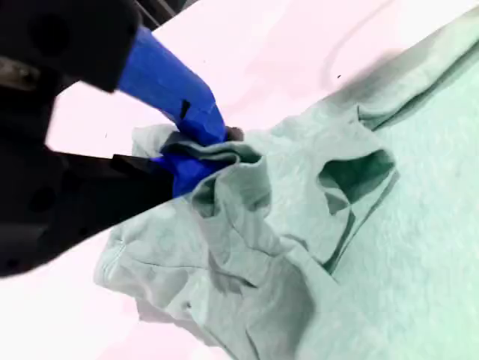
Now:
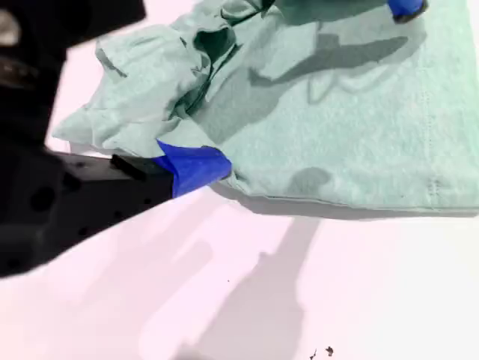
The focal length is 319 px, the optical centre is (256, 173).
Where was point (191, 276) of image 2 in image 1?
out of view
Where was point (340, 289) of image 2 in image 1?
out of view
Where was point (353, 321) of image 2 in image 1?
out of view
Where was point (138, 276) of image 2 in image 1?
out of view
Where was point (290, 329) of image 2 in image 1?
out of view
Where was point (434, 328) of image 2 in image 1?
out of view
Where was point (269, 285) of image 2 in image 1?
out of view
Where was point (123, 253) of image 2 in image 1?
out of view
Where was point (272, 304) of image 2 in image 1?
out of view
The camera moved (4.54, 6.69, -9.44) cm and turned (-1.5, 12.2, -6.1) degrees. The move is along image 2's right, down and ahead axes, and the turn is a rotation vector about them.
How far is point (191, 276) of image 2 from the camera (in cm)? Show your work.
Same point in image 1: out of view, so can't triangulate
Depth by eye ≈ 16.1 cm
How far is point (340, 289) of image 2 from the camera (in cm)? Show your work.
Same point in image 1: out of view, so can't triangulate
Depth by eye ≈ 12.9 cm
